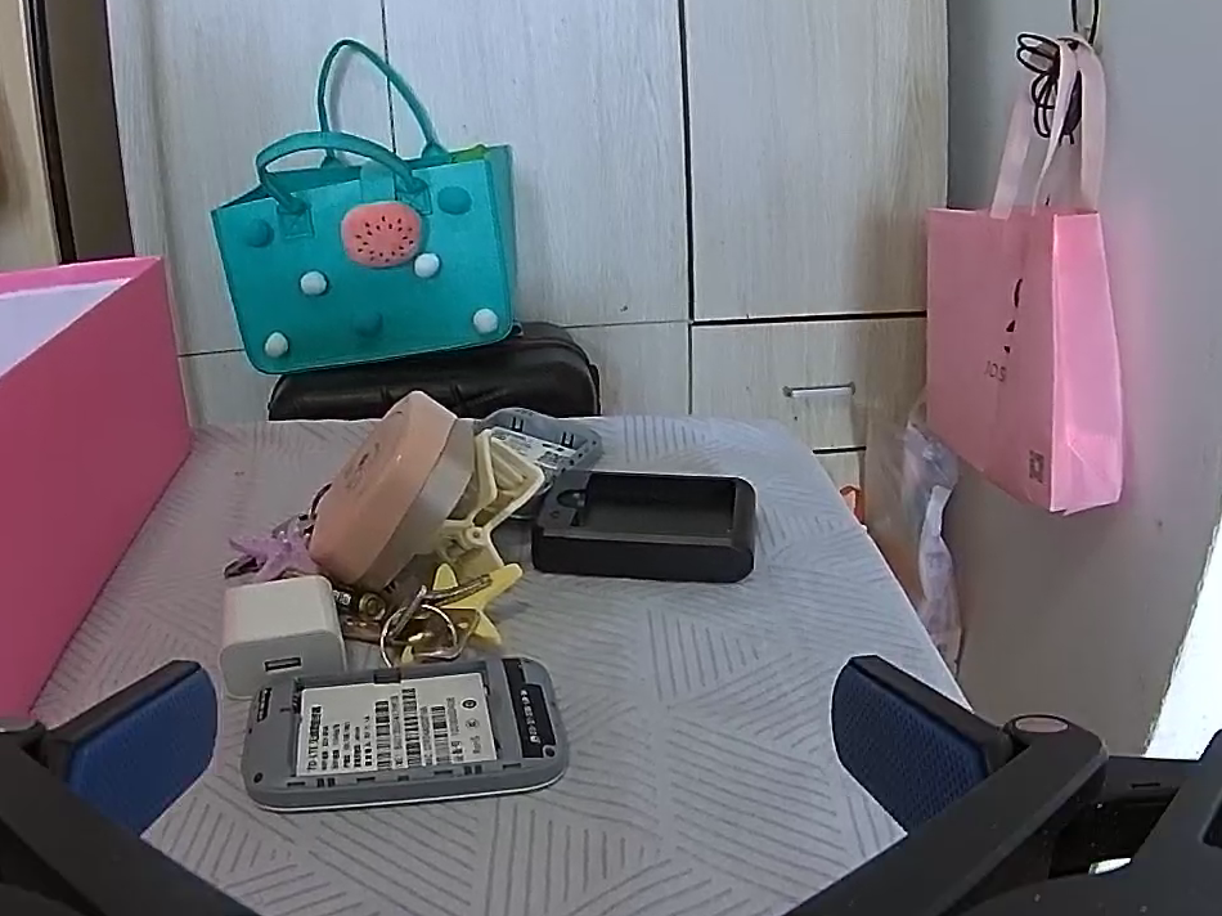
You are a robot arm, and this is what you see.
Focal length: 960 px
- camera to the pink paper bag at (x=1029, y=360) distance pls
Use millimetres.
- approx. 779 mm
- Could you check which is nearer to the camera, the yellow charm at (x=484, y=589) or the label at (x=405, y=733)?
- the label
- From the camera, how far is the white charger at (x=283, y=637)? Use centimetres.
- approx. 32.3 cm
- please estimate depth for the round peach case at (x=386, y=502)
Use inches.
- approx. 14.4 in
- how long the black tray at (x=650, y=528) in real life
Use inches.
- approx. 3.7 in
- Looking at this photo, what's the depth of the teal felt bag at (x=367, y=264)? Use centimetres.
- approx. 99.1 cm
